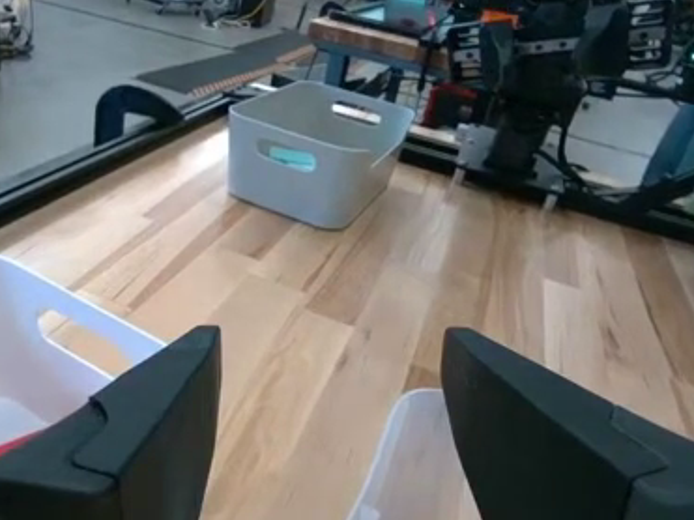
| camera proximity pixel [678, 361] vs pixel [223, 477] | Pixel [223, 477]. |
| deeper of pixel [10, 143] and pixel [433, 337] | Pixel [10, 143]. |
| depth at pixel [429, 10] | 2.07 m. |
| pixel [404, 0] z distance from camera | 2.12 m. |
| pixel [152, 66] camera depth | 4.13 m. |
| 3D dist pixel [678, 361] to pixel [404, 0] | 1.90 m. |
